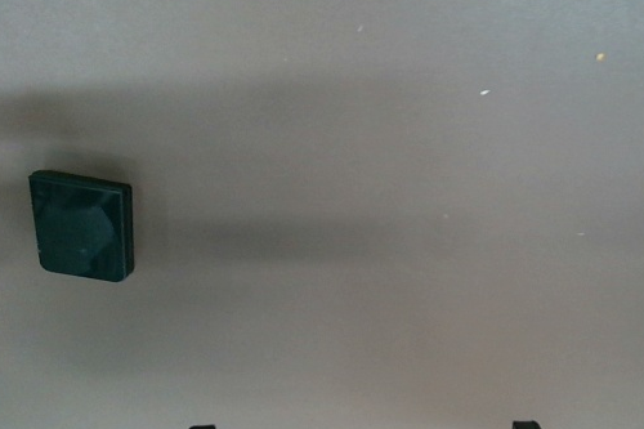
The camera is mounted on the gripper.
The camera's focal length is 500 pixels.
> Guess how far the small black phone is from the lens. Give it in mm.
395
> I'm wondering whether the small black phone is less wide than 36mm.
No.
